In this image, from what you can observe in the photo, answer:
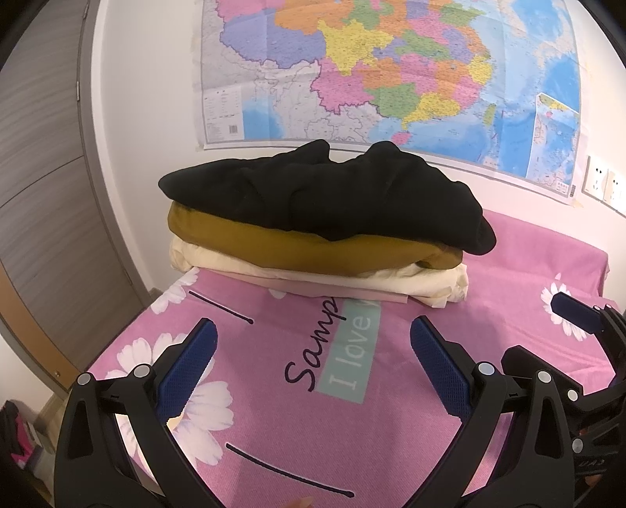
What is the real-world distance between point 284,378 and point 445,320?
0.21m

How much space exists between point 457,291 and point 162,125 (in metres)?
0.86

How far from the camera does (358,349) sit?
24.9 cm

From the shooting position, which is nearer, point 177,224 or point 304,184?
point 304,184

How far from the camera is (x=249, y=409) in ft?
0.63

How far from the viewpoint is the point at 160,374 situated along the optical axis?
0.07 metres

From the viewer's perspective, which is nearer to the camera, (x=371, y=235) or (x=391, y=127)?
(x=371, y=235)

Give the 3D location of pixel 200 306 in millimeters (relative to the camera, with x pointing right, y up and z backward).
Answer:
(-155, -73, -300)

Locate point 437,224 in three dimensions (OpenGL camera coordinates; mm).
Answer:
(126, 30, -221)

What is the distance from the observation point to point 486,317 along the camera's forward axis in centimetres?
26.6

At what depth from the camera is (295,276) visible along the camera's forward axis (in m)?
0.29

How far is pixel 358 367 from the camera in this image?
231 mm

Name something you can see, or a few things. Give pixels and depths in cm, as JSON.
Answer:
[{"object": "black garment", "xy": [325, 199], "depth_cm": 22.8}, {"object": "map", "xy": [391, 70], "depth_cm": 33.1}]

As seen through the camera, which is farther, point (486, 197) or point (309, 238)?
point (486, 197)

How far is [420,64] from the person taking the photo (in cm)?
30.2

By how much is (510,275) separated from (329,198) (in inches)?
14.64

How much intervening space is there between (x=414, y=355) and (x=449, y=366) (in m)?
0.19

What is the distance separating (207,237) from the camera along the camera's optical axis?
12.02 inches
